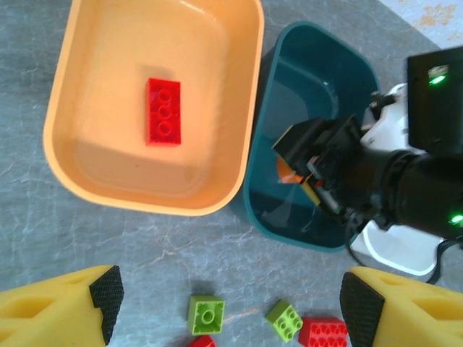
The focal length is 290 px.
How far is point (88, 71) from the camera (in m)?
0.268
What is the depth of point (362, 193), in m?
0.224
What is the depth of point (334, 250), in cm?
30.8
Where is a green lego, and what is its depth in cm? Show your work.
Position in the image: (283, 317)
Endpoints: (274, 308), (295, 332)
Apparent size = √((295 - 274)² + (332 - 308)²) = 32 px
Real size ≈ 3.6 cm
Distance from the camera = focal length · real size / apparent size = 290 · 3.6 / 32 = 32.6 cm
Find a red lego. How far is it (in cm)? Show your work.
Position in the image: (163, 93)
Endpoints: (163, 80), (163, 144)
Apparent size = 144 - 80 = 64 px
Real size ≈ 6.3 cm
Distance from the camera = focal length · real size / apparent size = 290 · 6.3 / 64 = 28.5 cm
